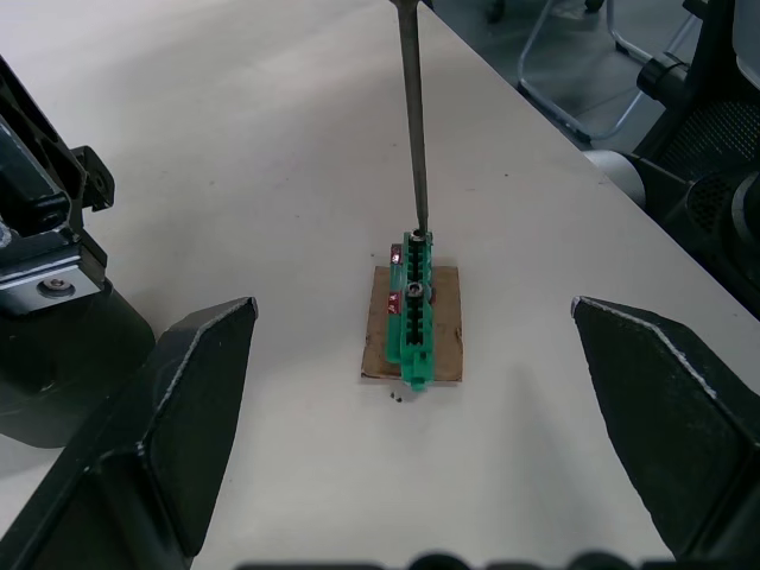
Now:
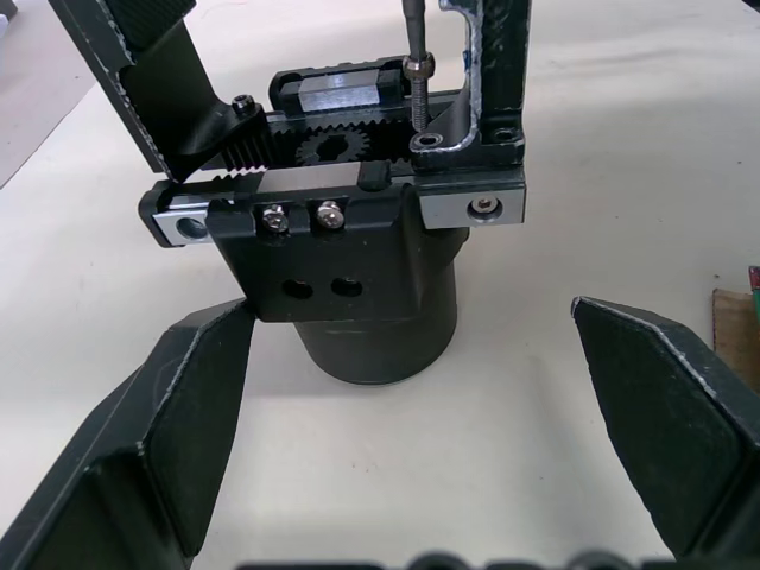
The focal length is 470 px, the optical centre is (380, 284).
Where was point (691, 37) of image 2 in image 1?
[360, 40]
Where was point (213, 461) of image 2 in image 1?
on the gripper
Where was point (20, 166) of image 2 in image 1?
out of view
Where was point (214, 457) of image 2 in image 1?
on the gripper
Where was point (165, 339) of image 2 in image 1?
on the gripper
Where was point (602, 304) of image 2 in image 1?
on the gripper
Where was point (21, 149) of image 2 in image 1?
out of view
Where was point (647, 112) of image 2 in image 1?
[320, 122]
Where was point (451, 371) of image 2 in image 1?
hidden
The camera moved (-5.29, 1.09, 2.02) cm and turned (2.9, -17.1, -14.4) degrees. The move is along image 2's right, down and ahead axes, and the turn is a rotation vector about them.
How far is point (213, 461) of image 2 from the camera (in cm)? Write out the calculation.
In image 1: it moves with the camera, so can't triangulate
Estimated depth ≈ 7.8 cm
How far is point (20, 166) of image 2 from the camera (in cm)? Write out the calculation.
In image 1: out of view, so can't triangulate
Estimated depth ≈ 24.8 cm
